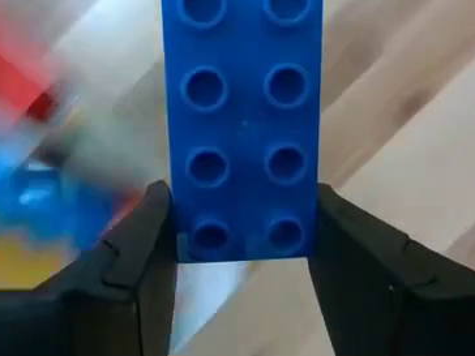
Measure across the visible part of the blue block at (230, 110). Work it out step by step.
True size ≈ 3.1 cm
Endpoints: (167, 113), (318, 108)
Size in pixels = sqrt((318 - 167)^2 + (113 - 108)^2) = 151 px
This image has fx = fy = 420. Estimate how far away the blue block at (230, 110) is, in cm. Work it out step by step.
Depth = focal length * true size / size in pixels = 420 * 3.1 / 151 = 8.6 cm
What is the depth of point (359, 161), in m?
0.26
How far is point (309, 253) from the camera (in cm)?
9.5
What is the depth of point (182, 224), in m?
0.09
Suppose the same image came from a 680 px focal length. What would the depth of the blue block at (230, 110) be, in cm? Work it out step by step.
Depth = focal length * true size / size in pixels = 680 * 3.1 / 151 = 14.0 cm
